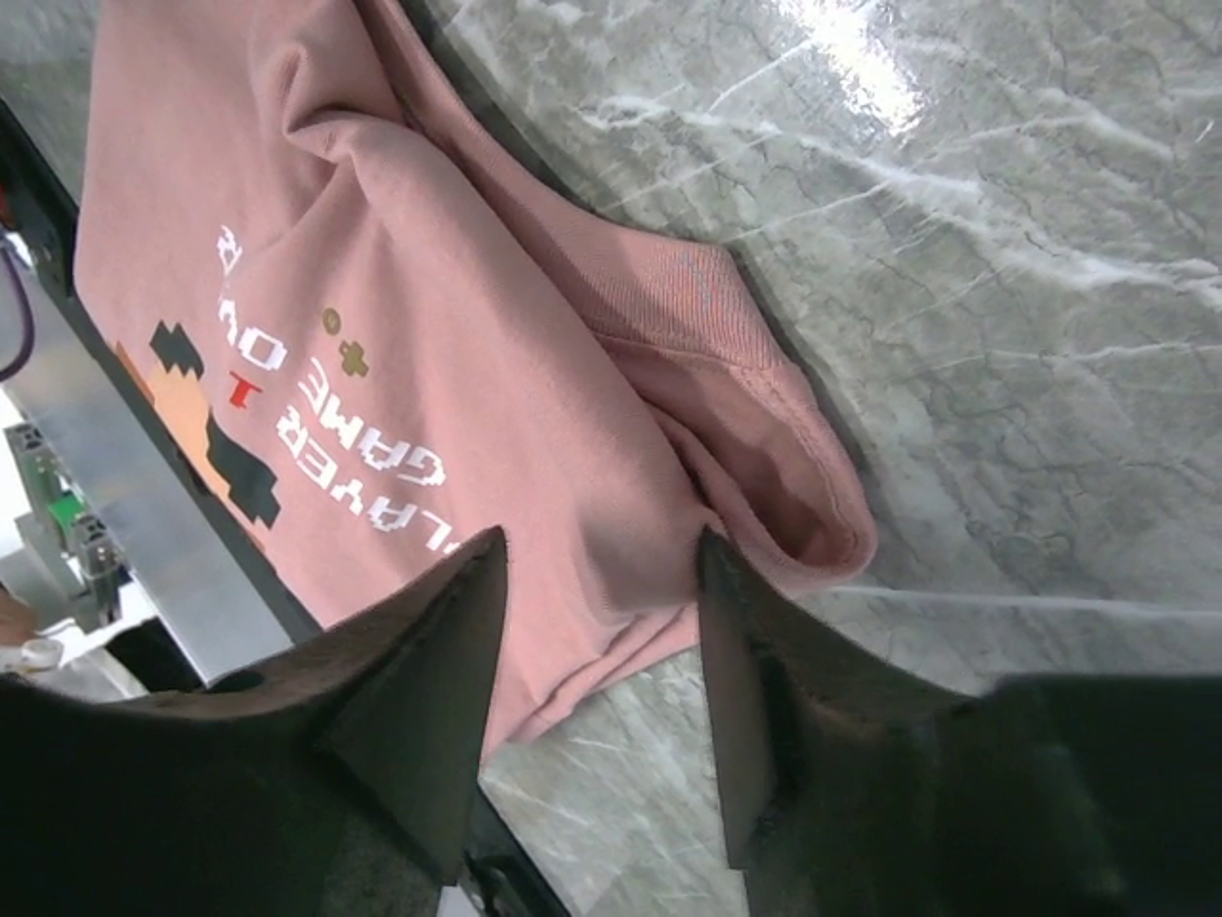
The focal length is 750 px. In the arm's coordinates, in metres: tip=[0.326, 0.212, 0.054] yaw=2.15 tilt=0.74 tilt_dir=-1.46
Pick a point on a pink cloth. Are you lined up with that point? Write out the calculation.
Pink cloth: at (405, 354)
Going straight down, the gripper lands at: (612, 538)
Offset right in the image ≈ -0.081 m
Offset up in the image ≈ 0.012 m
Image right, in the arm's axes = (cos(yaw), sin(yaw)) = (cos(2.15), sin(2.15)) = (-0.547, 0.837)
Image up, in the arm's axes = (-sin(yaw), cos(yaw)) = (-0.837, -0.547)
Move = offset right · image right + offset up · image up = -0.081 · (-0.547, 0.837) + 0.012 · (-0.837, -0.547) = (0.034, -0.074) m
New position = tip + move = (0.326, 0.212) + (0.034, -0.074) = (0.360, 0.138) m
Distance to move = √(0.034² + (-0.074)²) = 0.081 m
Lined up (within 0.02 m)? 0.081 ≥ 0.02, so no
